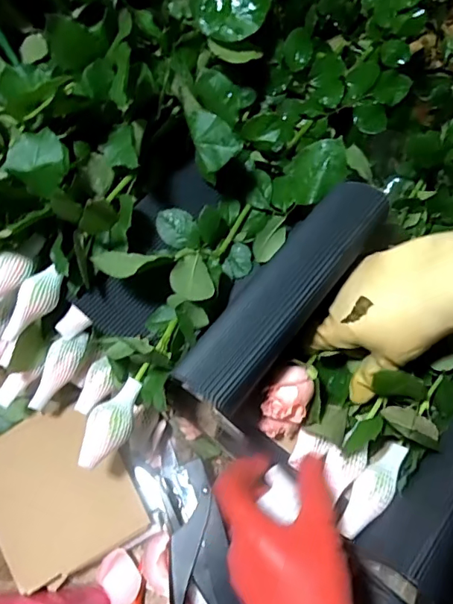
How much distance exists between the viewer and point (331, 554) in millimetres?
320

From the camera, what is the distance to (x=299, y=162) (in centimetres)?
43.1

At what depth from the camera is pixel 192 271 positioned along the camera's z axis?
0.41 metres

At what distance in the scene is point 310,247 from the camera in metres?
0.37

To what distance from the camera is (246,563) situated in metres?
0.33

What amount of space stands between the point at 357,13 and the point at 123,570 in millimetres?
689

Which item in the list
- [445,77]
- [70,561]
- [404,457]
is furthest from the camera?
[445,77]

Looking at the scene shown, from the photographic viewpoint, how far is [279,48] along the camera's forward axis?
20.42 inches

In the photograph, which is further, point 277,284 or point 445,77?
point 445,77

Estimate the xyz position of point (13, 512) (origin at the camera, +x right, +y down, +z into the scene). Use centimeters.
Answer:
(-19.7, 19.5, 44.7)

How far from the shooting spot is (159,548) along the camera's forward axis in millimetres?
432

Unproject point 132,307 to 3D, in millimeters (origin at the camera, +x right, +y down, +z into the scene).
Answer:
(-86, 5, 445)

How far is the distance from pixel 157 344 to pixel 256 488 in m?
0.14

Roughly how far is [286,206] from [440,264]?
0.16m

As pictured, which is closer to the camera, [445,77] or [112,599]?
[112,599]

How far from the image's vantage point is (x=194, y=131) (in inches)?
16.47

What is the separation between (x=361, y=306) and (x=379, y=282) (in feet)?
0.07

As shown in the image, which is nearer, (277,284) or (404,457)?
(277,284)

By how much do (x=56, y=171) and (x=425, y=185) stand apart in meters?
0.37

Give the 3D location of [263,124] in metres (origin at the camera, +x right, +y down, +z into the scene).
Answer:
(0.034, -0.166, 0.451)

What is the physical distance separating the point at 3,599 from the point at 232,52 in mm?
541

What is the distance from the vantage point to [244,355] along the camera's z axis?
33.1 cm

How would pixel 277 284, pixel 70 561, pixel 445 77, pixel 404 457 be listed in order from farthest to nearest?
1. pixel 445 77
2. pixel 70 561
3. pixel 404 457
4. pixel 277 284
